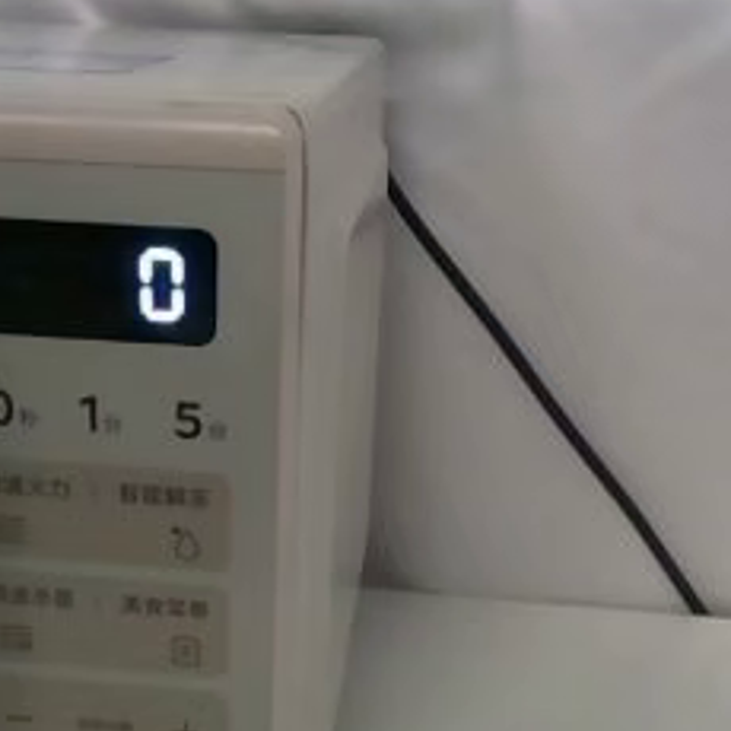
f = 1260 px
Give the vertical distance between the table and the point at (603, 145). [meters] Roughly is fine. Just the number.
0.22
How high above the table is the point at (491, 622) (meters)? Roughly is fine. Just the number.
0.00
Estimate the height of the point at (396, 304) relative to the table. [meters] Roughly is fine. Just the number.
0.14
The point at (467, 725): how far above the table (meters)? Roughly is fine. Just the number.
0.00
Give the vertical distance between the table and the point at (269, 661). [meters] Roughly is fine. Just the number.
0.14
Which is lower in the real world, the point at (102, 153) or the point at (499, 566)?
point at (499, 566)
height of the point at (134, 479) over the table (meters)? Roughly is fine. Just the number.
0.18
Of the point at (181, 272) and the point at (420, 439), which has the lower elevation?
point at (420, 439)
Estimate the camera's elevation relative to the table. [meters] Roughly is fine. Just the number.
0.29
